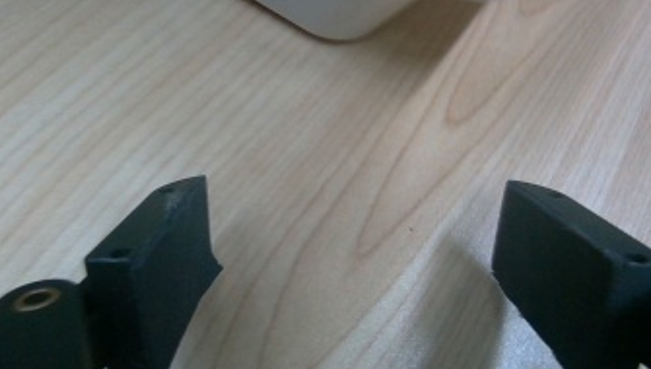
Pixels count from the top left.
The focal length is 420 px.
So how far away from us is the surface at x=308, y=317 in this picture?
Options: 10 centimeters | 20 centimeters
10 centimeters
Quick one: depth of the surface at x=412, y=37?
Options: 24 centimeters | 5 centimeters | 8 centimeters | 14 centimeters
14 centimeters
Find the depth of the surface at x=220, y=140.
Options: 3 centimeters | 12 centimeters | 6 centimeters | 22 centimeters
12 centimeters
